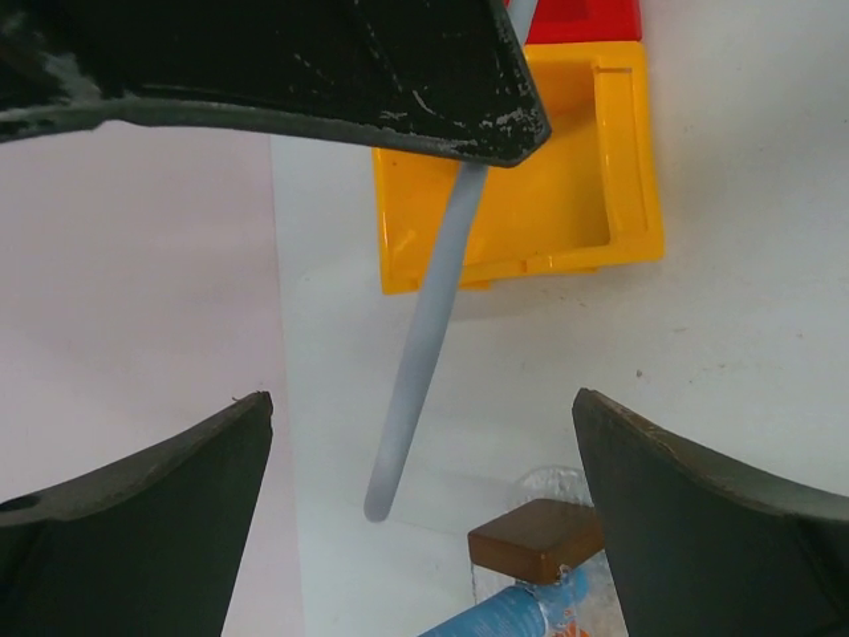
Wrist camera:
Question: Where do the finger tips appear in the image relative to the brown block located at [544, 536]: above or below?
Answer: In the image, the finger tips are above the brown block located at [544, 536].

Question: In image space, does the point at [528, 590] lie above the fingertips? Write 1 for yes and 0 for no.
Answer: 0.

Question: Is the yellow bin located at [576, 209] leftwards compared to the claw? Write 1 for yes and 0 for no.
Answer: 0

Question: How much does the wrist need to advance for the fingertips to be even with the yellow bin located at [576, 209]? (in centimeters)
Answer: Something like 19.2 centimeters.

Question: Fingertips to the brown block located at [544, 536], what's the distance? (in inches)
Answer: approx 7.9 inches

